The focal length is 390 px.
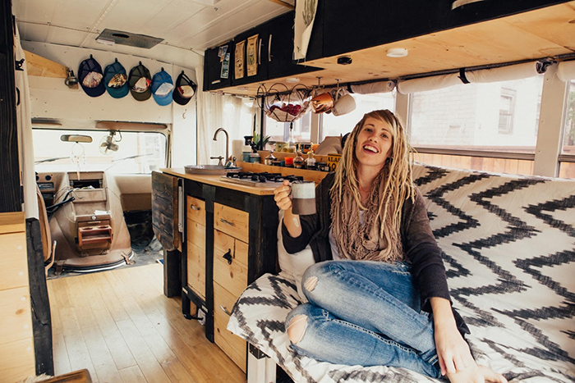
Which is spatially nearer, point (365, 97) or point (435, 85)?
point (435, 85)

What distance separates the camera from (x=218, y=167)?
11.3ft

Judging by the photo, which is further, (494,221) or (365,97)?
(365,97)

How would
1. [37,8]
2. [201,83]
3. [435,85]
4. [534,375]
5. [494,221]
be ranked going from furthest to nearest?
[201,83], [37,8], [435,85], [494,221], [534,375]

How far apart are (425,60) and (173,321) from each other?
2475 mm

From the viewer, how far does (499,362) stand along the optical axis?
1.40 metres

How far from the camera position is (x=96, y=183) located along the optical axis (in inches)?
176

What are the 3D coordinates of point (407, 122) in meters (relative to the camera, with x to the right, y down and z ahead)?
(0.90, -0.52, 2.89)

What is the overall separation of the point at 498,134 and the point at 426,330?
151 cm

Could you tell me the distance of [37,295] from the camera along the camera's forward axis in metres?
1.66

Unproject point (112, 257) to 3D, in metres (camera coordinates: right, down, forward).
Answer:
(-1.85, 0.70, 4.08)

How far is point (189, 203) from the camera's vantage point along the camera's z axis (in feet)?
9.57

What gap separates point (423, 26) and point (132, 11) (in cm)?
230

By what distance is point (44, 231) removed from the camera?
249cm

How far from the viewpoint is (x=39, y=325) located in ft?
5.43

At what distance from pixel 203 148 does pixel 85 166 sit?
1424 millimetres

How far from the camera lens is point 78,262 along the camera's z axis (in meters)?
3.91

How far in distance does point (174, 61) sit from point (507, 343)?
4433 mm

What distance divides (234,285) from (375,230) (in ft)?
3.26

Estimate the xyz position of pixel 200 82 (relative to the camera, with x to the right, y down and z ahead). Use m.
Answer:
(-1.00, -1.26, 4.45)

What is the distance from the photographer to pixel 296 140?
4.01 metres

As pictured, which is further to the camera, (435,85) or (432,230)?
(435,85)

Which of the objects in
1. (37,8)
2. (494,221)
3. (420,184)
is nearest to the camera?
(494,221)
